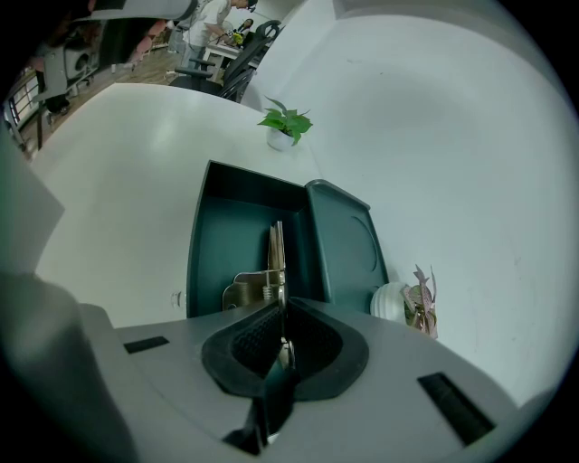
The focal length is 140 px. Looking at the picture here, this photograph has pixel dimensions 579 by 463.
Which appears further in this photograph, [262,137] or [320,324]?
[262,137]

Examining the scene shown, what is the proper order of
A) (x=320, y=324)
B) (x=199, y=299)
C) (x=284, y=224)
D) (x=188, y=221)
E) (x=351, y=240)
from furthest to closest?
(x=284, y=224) → (x=351, y=240) → (x=188, y=221) → (x=199, y=299) → (x=320, y=324)

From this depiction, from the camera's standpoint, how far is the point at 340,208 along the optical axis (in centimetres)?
18.4

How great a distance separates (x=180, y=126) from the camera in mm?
165

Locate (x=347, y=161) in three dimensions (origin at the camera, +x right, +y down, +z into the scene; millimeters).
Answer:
(135, -154, 271)

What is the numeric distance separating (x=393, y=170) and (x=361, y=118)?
16.0 centimetres

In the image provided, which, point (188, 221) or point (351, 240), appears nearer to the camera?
point (188, 221)

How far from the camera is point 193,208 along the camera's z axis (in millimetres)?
141

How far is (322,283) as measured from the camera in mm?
128

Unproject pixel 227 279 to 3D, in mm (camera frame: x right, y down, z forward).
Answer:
(-64, 53, 134)

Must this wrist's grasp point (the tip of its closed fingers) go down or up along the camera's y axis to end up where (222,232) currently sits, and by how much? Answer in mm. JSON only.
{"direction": "up", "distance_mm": 50}

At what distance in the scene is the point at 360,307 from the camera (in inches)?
5.38

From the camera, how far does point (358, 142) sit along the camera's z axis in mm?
248

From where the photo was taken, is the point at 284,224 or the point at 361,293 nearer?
the point at 361,293

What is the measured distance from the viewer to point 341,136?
286 mm

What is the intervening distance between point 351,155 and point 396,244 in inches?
8.14

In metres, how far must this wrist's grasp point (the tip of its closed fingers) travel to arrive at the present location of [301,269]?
0.078

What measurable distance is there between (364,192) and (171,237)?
12.09 inches

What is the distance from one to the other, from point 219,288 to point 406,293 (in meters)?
0.181

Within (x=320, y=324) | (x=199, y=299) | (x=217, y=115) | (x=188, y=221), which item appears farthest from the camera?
(x=217, y=115)

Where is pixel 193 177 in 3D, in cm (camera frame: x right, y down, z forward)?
(-12.5, -6.9, 15.3)

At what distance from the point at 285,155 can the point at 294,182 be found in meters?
0.077

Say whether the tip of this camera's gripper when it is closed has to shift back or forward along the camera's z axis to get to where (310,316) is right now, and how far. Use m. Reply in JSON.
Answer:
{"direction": "back", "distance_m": 0.028}

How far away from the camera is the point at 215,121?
211 mm

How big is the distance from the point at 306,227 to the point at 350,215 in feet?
0.235

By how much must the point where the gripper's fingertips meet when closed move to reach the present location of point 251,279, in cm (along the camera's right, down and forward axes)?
(-2.7, -0.7, 1.3)

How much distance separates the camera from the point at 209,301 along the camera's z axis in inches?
4.57
